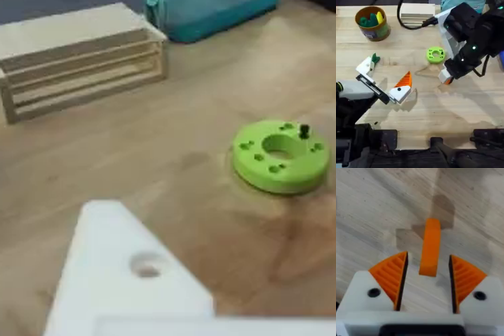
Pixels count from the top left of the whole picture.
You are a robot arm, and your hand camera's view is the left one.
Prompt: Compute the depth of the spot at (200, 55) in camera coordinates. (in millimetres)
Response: 608mm

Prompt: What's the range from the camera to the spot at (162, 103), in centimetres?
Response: 52.3cm

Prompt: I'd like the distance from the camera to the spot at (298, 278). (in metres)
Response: 0.349m

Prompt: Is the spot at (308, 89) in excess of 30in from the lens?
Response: no

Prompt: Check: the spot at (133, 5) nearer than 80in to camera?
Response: yes

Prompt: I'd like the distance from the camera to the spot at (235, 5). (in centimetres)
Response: 66.0cm

